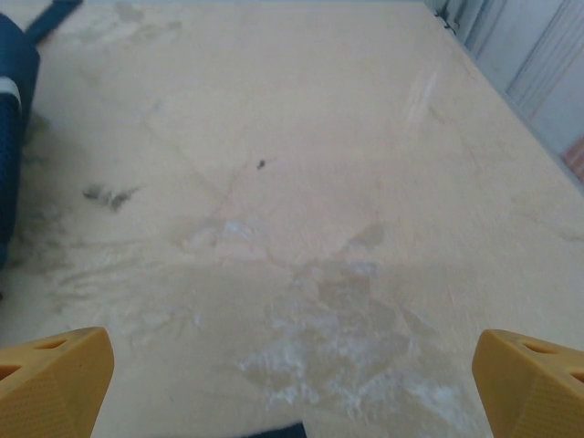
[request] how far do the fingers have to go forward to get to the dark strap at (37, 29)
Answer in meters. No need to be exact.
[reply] 0.30 m.
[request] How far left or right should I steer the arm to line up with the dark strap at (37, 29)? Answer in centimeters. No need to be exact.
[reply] Left 24 cm.
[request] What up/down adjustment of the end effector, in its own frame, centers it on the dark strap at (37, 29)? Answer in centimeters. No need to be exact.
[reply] Up 8 cm.
